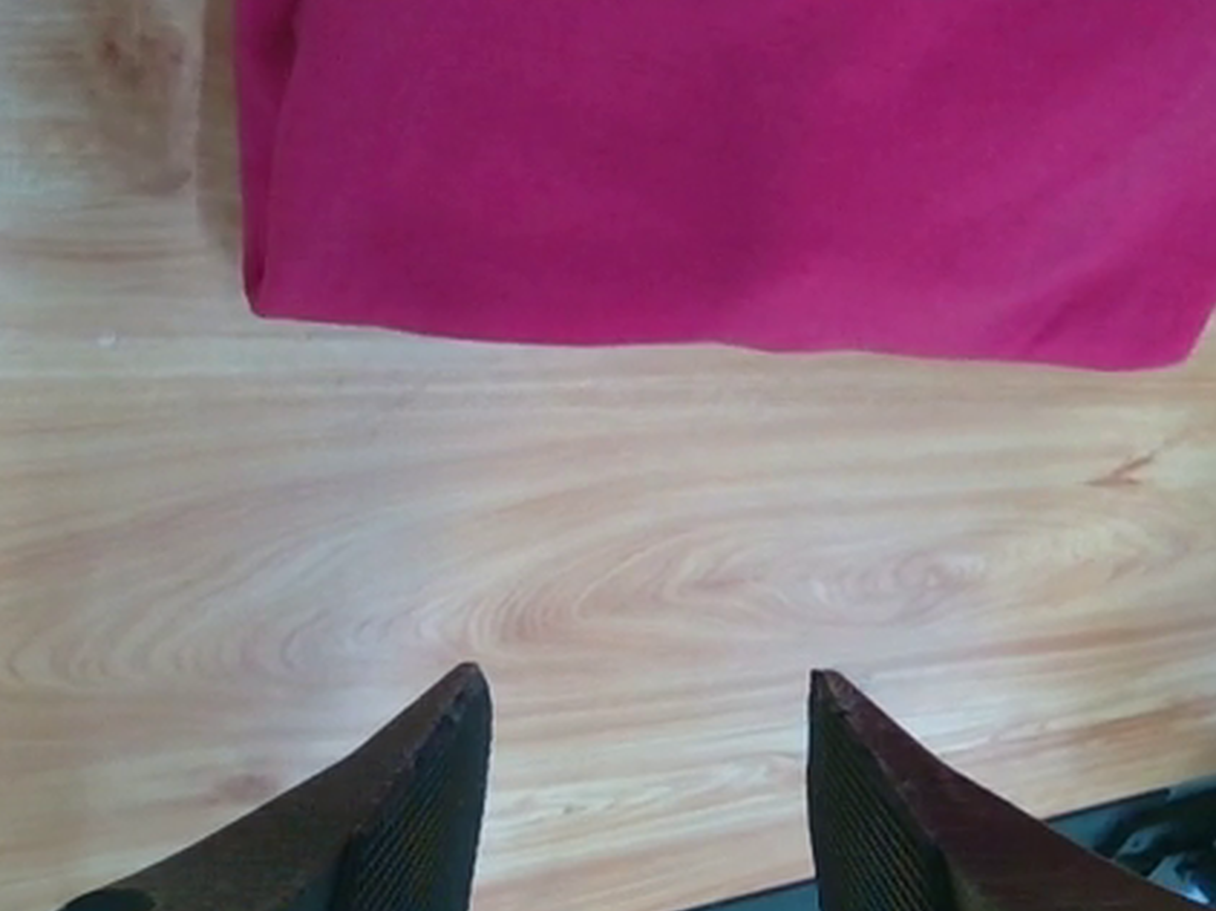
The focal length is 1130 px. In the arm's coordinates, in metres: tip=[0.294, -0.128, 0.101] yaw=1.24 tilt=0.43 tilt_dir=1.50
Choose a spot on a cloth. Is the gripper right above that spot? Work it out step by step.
Cloth: pixel (917, 99)
Where the gripper would land: (448, 340)
Gap right in the image: about 0.078 m
Gap up in the image: about 0.043 m
Image right, in the arm's axes = (cos(yaw), sin(yaw)) = (cos(1.24), sin(1.24)) = (0.325, 0.946)
Image up, in the arm's axes = (-sin(yaw), cos(yaw)) = (-0.946, 0.325)
Move = gap right * image right + gap up * image up = 0.078 * (0.325, 0.946) + 0.043 * (-0.946, 0.325) = (-0.015, 0.088) m
Goal = tip + move = (0.294, -0.128) + (-0.015, 0.088) = (0.279, -0.040) m
Length of the move = sqrt((-0.015)^2 + 0.088^2) = 0.089 m
Lined up (within 0.02 m)? 0.089 >= 0.02, so no
